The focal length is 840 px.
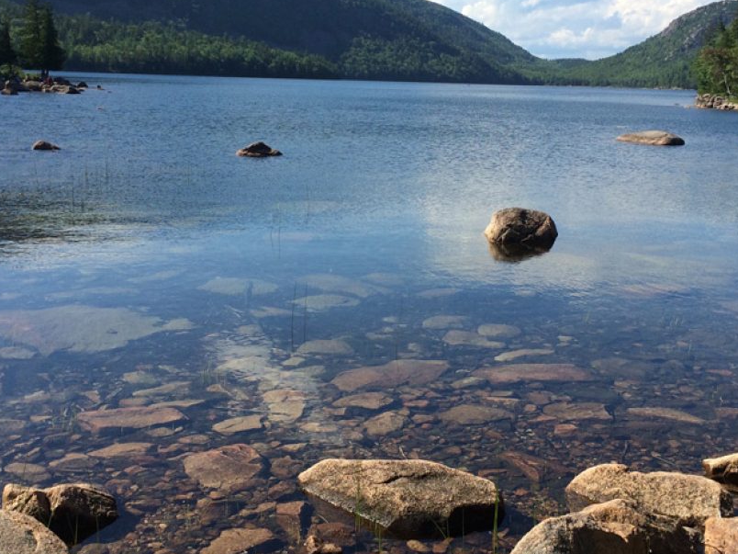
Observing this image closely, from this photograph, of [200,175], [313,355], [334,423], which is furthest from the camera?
[200,175]

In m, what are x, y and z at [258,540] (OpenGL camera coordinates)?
(-1.00, -2.39, -7.74)

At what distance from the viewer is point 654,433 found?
34.1 feet

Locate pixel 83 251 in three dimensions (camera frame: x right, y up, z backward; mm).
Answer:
(-6708, 610, -20020)

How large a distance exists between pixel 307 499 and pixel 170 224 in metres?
16.8

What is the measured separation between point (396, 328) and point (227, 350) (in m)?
2.99

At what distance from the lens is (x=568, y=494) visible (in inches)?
340

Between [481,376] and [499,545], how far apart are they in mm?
4520

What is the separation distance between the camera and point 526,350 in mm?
13436

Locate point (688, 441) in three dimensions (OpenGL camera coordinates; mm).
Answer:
(3896, -1999, -10197)

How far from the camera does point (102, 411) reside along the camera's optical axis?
34.8 ft

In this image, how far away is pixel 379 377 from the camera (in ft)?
39.5

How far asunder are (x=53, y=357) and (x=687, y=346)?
995cm

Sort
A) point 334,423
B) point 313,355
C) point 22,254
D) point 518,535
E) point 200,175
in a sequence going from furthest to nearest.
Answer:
point 200,175 > point 22,254 > point 313,355 > point 334,423 > point 518,535

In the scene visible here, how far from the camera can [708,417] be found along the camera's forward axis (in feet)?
36.0

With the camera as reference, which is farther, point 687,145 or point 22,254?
point 687,145

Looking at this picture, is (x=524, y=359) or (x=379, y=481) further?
(x=524, y=359)

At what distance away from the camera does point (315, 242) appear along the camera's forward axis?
860 inches

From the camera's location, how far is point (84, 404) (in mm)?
10785

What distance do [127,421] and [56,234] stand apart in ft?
43.1

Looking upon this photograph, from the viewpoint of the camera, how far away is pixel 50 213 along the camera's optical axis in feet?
83.7

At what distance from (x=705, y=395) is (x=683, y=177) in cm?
3257
